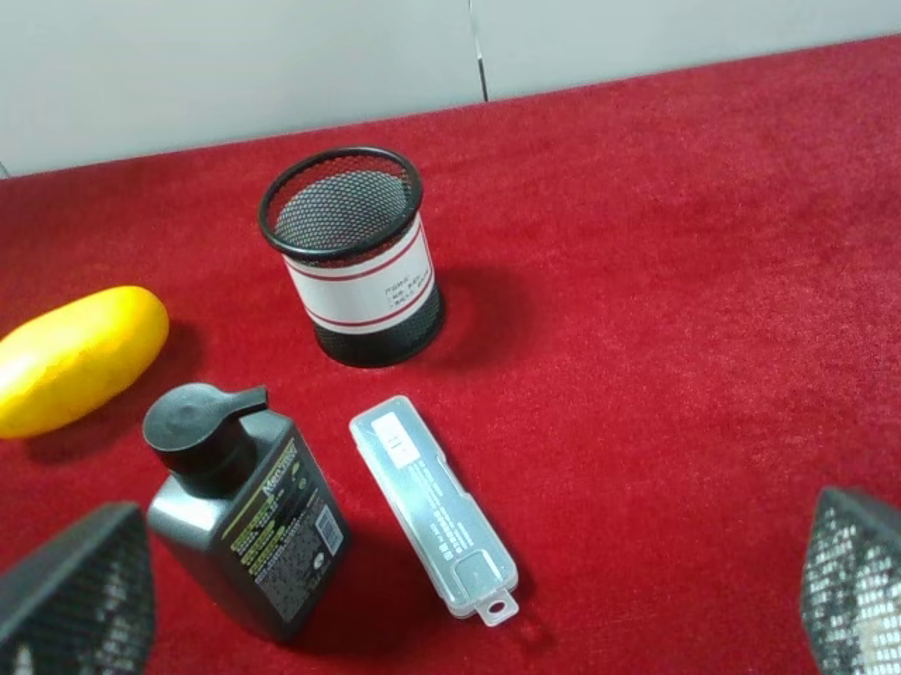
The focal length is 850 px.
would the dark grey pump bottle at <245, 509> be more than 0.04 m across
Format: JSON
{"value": true}
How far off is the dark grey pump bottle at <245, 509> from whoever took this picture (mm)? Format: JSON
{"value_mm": 340}
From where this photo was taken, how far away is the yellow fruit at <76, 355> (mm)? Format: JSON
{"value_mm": 479}
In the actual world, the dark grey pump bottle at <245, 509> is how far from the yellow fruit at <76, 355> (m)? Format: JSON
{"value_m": 0.196}
